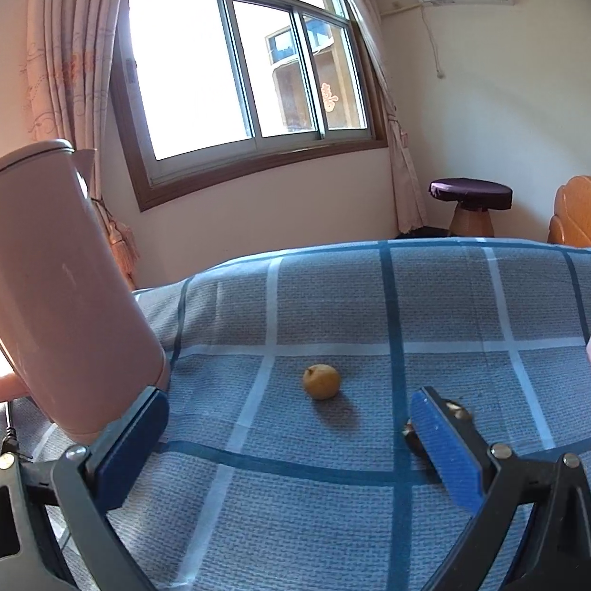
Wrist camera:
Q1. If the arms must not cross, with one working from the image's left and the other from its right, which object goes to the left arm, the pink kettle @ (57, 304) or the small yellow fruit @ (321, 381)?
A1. the pink kettle

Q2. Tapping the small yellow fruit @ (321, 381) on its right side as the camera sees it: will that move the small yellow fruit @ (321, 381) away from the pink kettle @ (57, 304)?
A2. no

